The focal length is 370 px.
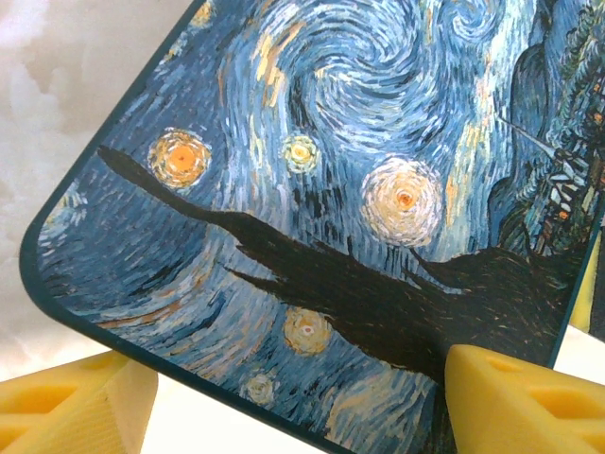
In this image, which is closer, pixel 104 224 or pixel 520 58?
pixel 104 224

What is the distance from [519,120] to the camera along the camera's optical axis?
0.330 feet

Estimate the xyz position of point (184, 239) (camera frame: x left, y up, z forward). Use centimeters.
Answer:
(2.3, -0.2, 7.6)

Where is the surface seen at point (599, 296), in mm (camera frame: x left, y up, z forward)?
(-97, -21, 117)

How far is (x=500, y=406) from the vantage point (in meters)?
0.069

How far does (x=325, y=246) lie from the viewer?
8.3cm

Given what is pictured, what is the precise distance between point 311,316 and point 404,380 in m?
0.027

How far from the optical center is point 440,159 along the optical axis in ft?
0.305

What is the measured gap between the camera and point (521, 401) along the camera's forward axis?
66mm

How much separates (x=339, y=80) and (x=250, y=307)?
56 millimetres

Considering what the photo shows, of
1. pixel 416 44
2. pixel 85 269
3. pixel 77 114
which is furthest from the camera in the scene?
pixel 77 114

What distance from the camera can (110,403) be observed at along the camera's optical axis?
0.237 ft

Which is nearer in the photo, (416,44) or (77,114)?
(416,44)

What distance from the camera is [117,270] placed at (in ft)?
0.238

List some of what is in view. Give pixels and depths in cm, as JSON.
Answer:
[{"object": "blue night-sky painted tin", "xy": [313, 142], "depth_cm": 8.5}]

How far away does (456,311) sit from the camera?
0.296 ft

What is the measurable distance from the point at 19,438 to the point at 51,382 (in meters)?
0.018

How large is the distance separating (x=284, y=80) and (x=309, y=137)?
0.014 metres
